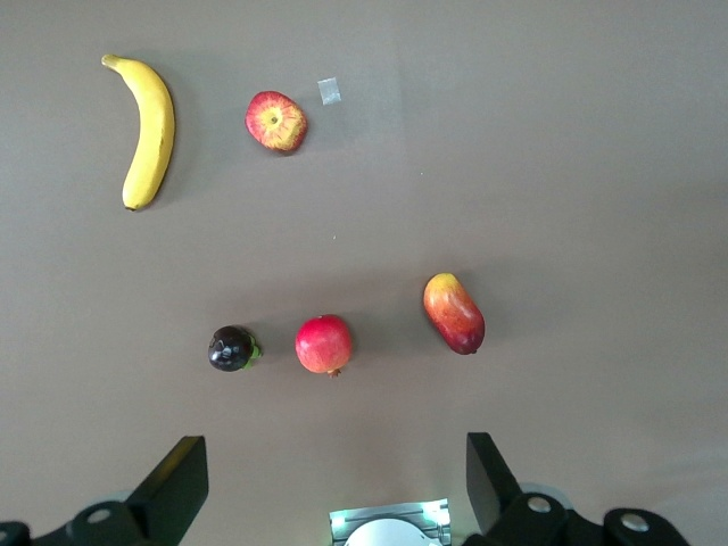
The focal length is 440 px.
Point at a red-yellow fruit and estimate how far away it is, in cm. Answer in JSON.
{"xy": [451, 307], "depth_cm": 59.1}
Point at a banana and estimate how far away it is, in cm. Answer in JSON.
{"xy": [152, 154], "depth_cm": 55.3}
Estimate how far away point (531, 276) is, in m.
0.629
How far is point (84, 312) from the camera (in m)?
0.631
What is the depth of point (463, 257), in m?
0.621
